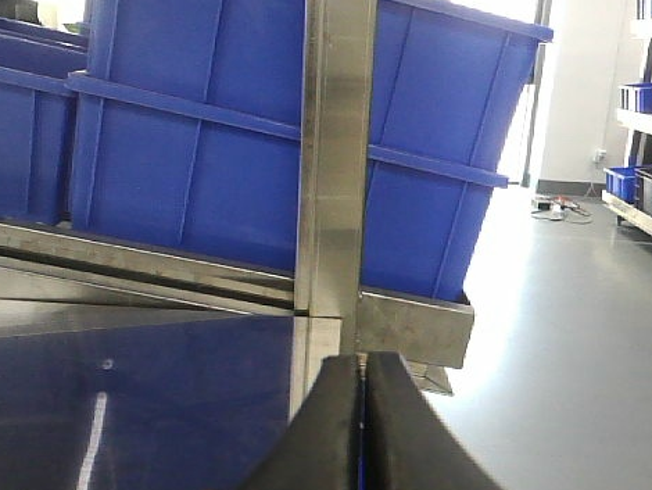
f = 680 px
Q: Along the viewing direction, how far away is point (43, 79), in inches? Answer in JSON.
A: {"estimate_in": 29.2}
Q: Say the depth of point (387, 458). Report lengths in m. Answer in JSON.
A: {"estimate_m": 0.077}
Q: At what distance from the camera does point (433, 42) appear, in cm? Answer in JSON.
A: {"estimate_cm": 68.1}
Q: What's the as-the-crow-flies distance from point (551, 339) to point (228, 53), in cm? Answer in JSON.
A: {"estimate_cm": 207.4}
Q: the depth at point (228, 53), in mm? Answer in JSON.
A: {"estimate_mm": 710}
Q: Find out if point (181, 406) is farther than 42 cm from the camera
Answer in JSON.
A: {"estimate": true}
